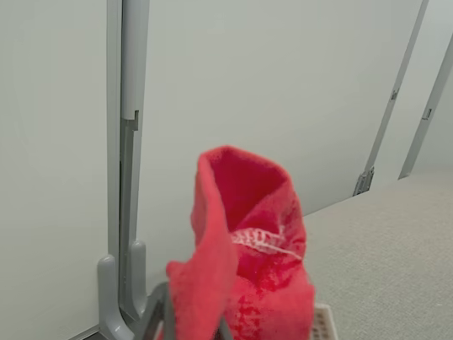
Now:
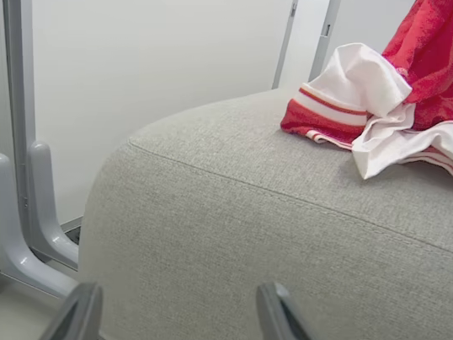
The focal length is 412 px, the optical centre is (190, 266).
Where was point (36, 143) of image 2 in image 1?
[136, 242]
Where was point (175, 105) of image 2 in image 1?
hidden
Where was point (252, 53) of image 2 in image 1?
[343, 138]
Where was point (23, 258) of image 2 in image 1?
[115, 327]
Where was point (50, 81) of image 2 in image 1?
[150, 199]
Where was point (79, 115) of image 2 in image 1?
[171, 217]
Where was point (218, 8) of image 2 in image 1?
[306, 113]
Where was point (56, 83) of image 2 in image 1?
[155, 200]
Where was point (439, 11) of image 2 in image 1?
moved
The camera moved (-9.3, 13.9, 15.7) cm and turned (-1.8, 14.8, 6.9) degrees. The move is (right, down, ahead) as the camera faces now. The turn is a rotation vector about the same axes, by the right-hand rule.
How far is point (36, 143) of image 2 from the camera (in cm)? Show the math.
Same point in image 1: (136, 242)
Lens distortion: small
Corrected for the turn = (136, 242) rotated by (1.8, -14.8, -6.9) degrees = (18, 241)
Disparity in y = 241 - 143 = 98 px
Pixels from centre = 241 - 266 = -25 px
Depth = (focal length * move down - pixels from centre * move ahead) / disparity = (412 * 13.9 - (-25) * 15.7) / 98 = (5726.8 - (-392.5)) / 98 = 6119.3 / 98 = 62.4 cm
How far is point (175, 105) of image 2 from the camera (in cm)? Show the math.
Same point in image 1: hidden, so can't triangulate
Depth by eye: about 92.8 cm
